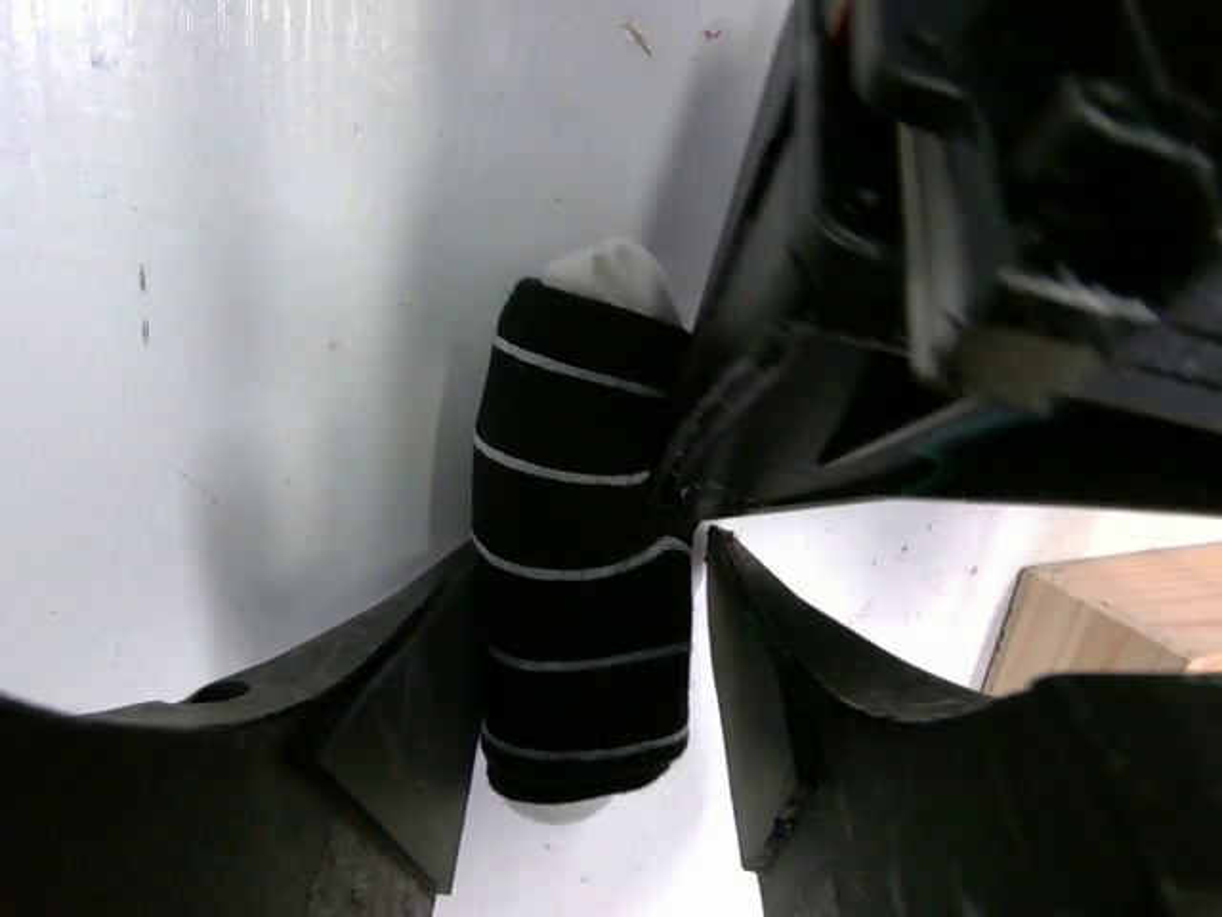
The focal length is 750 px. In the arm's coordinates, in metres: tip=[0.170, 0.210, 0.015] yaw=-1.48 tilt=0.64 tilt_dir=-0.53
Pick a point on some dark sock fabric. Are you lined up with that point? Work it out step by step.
Dark sock fabric: at (587, 564)
Going straight down, the gripper lands at: (599, 547)
Error right in the picture: about -0.010 m
Error up in the picture: about 0.010 m (as if seen from straight overhead; perspective puts the point's pixel below the landing spot)
Picture right, in the arm's axes = (cos(yaw), sin(yaw)) = (cos(-1.48), sin(-1.48)) = (0.091, -0.996)
Picture up, in the arm's axes = (-sin(yaw), cos(yaw)) = (0.996, 0.091)
Move = error right * picture right + error up * picture up = -0.010 * (0.091, -0.996) + 0.010 * (0.996, 0.091) = (0.009, 0.011) m
Goal = tip + move = (0.170, 0.210) + (0.009, 0.011) = (0.179, 0.221) m
Distance to move = sqrt(0.009^2 + 0.011^2) = 0.014 m
Lined up (within 0.02 m)? 0.014 < 0.02, so yes
